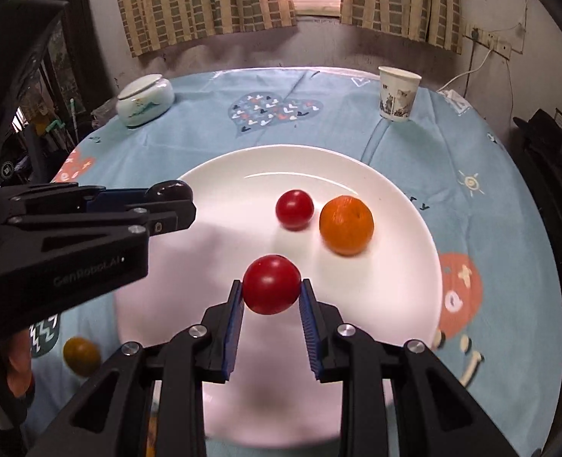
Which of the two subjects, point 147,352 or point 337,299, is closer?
point 147,352

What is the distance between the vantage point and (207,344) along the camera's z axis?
2.72 inches

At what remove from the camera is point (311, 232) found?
202 mm

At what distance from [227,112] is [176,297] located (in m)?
0.324

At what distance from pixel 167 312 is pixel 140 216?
111 mm

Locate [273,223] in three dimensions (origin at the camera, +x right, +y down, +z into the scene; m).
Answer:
(-0.007, -0.005, 0.210)

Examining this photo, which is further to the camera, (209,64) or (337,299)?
(209,64)

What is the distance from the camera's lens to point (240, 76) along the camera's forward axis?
0.477 m

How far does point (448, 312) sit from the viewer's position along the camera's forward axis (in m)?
0.147

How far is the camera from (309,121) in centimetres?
32.5

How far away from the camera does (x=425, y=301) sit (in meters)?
0.136

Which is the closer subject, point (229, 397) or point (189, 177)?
point (229, 397)

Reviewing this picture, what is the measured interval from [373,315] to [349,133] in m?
0.244

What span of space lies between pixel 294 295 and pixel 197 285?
10.2 cm

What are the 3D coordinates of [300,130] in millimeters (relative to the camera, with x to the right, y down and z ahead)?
(28, -139, 312)

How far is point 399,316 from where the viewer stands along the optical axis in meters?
0.147

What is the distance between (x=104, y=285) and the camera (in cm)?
5.7

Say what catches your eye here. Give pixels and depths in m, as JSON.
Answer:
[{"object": "white plate", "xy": [398, 284], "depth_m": 0.161}, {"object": "smaller tomato", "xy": [294, 209], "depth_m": 0.188}, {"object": "paper cup", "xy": [399, 94], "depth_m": 0.281}, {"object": "orange", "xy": [346, 225], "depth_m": 0.166}, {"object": "lidded jar", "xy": [145, 100], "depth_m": 0.356}, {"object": "red tomato", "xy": [271, 284], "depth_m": 0.111}]
